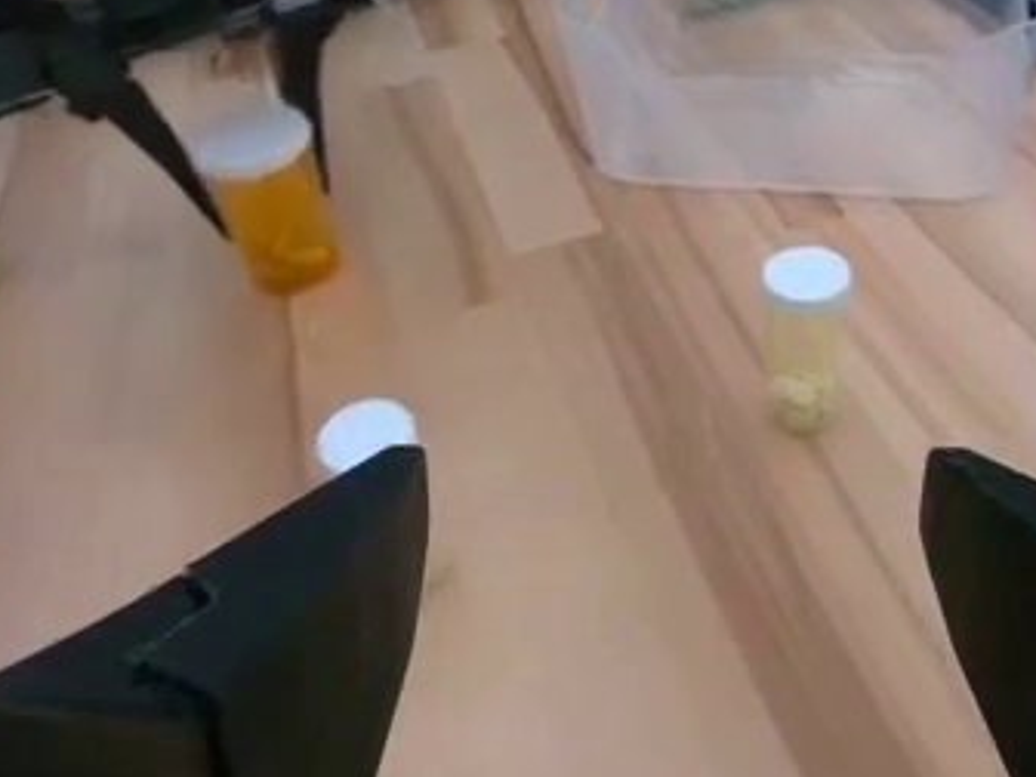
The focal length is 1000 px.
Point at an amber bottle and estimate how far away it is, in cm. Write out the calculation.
Pixel: (266, 195)
Edge pixels: (239, 113), (316, 281)
Apparent size = √((316 - 239)² + (281 - 113)²) = 185 px
Physical size ≈ 7.4 cm
Depth = focal length × physical size / apparent size = 1000 × 7.4 / 185 = 40.0 cm
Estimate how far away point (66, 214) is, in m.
0.482
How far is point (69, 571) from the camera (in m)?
0.319
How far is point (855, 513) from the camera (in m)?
0.305
